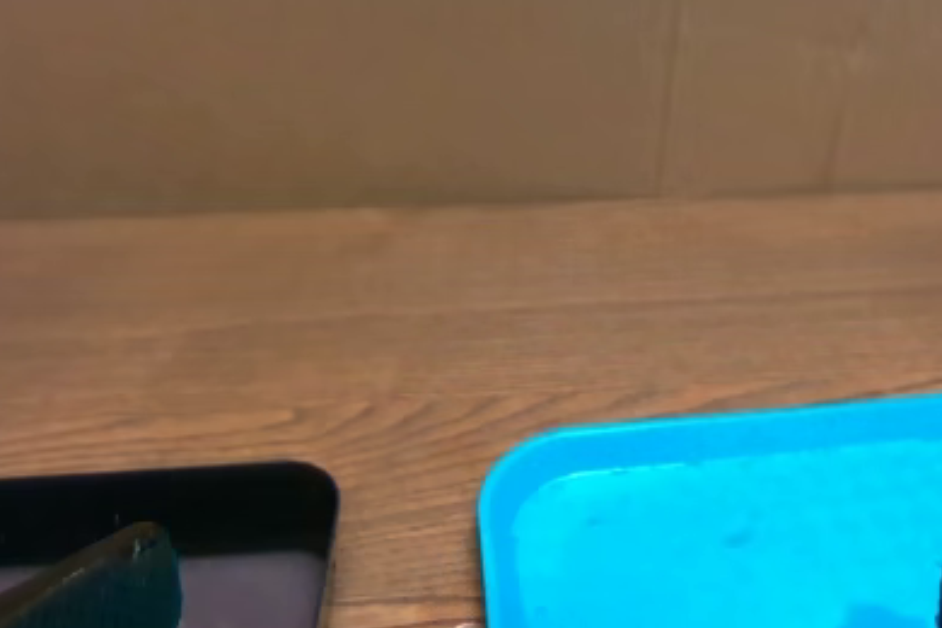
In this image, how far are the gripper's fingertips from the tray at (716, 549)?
23.7 centimeters

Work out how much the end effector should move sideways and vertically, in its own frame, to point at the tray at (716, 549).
right 6.2 centimeters; down 15.8 centimeters

